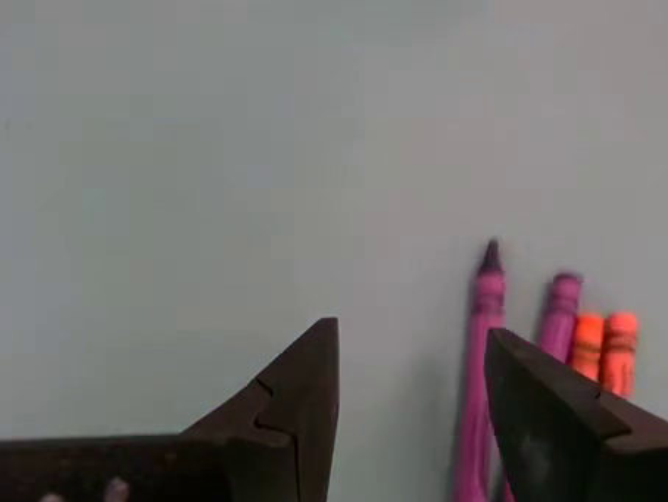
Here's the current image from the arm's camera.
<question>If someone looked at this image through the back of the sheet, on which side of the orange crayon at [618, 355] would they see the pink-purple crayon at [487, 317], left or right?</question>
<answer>right</answer>
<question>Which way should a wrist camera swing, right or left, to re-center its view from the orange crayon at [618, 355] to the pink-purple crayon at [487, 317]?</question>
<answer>left</answer>
